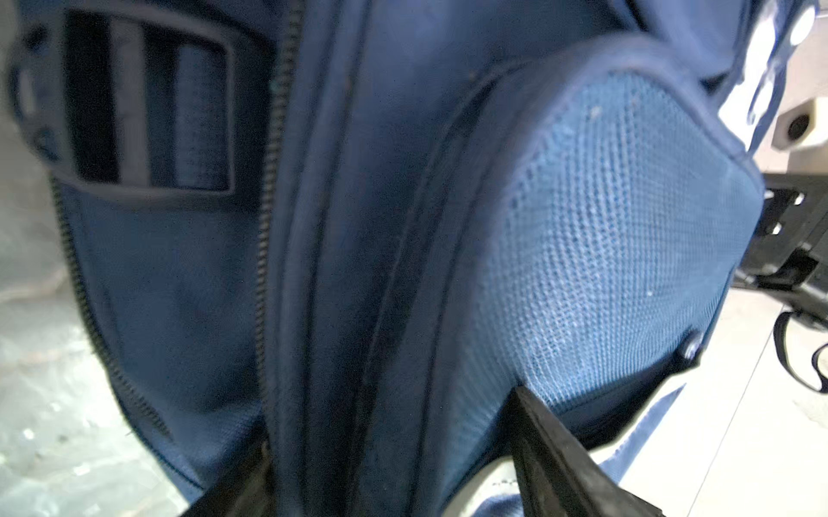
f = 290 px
**Aligning with the black buckle at (122, 128). Lateral correction? Vertical correction?
[1] left: 0.056 meters / up: 0.083 meters
[2] left: 0.056 meters / down: 0.083 meters
[3] right: 0.056 meters / down: 0.083 meters
[4] right: 0.056 meters / up: 0.083 meters**
1

**How far does the camera sit from the black buckle at (122, 128)?
[1] 0.055 meters
[2] 0.121 meters**
1

